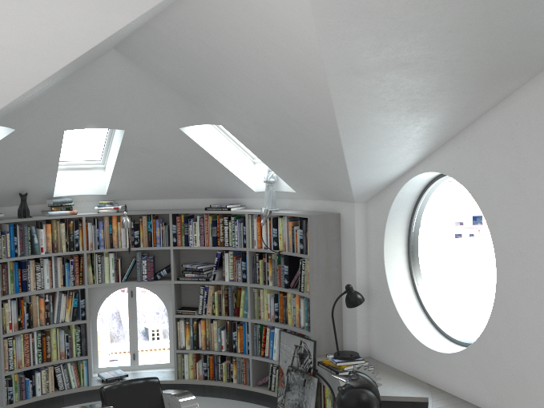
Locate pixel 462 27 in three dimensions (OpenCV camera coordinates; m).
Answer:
(1.05, -0.97, 3.89)

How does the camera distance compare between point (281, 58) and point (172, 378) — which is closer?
point (281, 58)

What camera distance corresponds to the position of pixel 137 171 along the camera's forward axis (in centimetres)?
757

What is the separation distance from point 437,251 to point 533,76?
19.5 m

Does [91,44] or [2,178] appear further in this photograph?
[2,178]

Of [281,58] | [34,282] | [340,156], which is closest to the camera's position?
[281,58]

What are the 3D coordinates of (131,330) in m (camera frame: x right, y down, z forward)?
(-1.64, 1.48, 8.29)

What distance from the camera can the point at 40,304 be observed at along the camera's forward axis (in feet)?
24.5

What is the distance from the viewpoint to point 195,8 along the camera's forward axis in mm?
4167

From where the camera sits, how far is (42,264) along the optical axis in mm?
7514

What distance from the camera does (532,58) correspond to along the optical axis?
4427 millimetres

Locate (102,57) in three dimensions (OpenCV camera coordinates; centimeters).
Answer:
(-142, -123, 592)

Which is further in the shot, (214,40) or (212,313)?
(212,313)

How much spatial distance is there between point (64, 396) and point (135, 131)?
2.99 m

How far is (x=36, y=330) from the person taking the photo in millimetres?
7567

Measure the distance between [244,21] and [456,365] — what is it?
10.7 ft

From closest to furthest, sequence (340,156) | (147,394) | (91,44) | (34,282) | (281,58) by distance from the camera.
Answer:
1. (91,44)
2. (281,58)
3. (340,156)
4. (147,394)
5. (34,282)

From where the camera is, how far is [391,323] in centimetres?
644

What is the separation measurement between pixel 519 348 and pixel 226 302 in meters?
3.53

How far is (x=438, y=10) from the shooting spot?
367 cm

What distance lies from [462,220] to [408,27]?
30.4 metres

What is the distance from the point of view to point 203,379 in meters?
7.91

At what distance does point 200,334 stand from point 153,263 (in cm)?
95
